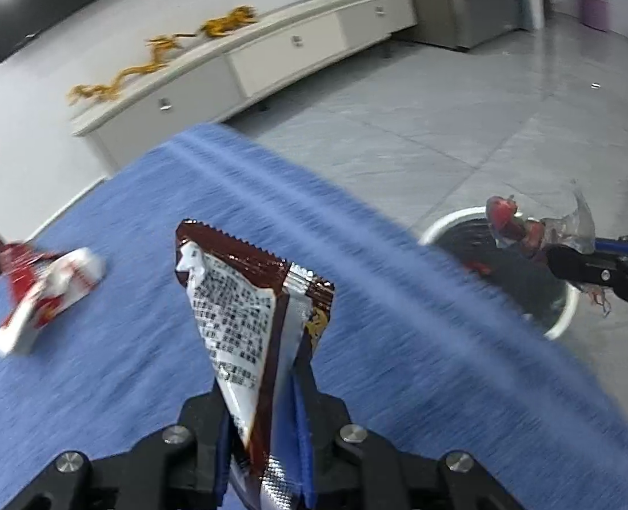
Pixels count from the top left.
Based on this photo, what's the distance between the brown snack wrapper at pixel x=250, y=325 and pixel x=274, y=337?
0.8cm
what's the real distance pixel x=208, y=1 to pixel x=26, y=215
128.7cm
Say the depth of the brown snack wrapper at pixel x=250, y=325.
9.9cm
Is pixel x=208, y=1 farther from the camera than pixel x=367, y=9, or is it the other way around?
pixel x=367, y=9
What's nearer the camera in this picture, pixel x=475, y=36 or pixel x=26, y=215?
pixel x=26, y=215
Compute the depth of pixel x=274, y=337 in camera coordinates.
10.1cm
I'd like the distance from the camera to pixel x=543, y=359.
17.1cm
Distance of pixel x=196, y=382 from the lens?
21.2cm
